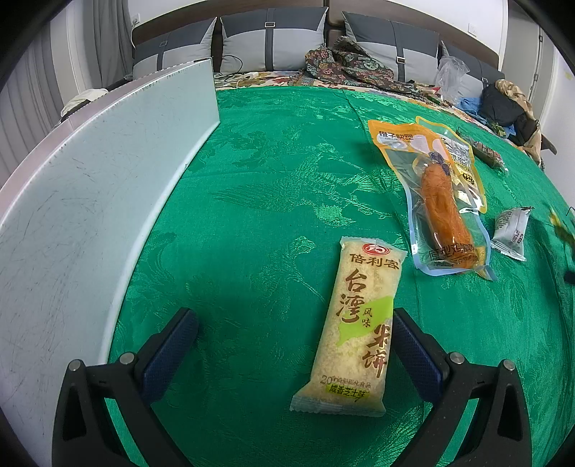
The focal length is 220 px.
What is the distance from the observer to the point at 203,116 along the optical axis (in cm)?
21.0

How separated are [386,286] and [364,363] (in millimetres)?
41

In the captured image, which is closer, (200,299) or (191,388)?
(191,388)

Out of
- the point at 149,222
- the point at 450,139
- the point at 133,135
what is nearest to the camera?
the point at 133,135

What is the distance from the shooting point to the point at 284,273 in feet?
0.417

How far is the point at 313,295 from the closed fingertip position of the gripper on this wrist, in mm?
19

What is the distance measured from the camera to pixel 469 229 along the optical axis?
0.434 feet

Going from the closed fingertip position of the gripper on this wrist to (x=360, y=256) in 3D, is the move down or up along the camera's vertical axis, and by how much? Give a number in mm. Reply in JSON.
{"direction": "up", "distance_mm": 29}

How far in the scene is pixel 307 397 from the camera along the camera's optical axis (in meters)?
0.082

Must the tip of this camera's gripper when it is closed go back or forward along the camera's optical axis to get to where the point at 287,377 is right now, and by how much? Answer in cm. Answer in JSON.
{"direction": "back", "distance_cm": 3.8}

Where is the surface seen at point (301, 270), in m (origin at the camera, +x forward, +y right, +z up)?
(0.128, 0.006, -0.014)

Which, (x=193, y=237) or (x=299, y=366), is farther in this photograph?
(x=193, y=237)

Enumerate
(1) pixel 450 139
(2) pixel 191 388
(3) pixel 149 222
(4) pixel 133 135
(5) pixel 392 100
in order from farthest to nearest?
(5) pixel 392 100 → (1) pixel 450 139 → (3) pixel 149 222 → (4) pixel 133 135 → (2) pixel 191 388

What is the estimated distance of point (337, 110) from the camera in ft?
0.947

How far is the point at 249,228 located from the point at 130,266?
0.090 metres

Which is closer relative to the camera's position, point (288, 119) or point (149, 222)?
point (149, 222)

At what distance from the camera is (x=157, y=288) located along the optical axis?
11.9cm

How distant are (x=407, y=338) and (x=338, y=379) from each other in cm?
3.6

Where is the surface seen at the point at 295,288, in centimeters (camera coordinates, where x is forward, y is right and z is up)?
(12.1, 0.3, -2.3)

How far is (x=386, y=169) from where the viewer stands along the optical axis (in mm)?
192

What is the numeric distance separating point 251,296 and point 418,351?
0.290ft

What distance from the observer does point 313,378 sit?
8.7 cm

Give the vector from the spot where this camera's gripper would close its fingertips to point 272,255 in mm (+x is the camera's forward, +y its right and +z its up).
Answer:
(4, -11, 29)

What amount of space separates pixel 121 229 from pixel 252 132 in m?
0.185

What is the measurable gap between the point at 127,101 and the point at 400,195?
22.2 centimetres

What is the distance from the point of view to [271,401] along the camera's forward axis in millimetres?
86

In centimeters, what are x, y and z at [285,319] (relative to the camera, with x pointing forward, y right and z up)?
(11.1, -0.3, -3.8)
